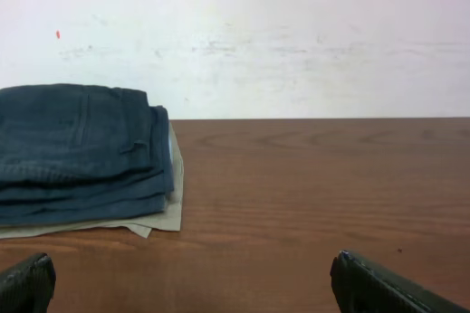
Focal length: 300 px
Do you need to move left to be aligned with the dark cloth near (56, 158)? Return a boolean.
True

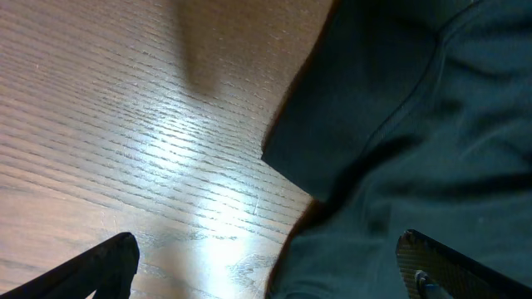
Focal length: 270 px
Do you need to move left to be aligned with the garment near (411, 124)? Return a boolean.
False

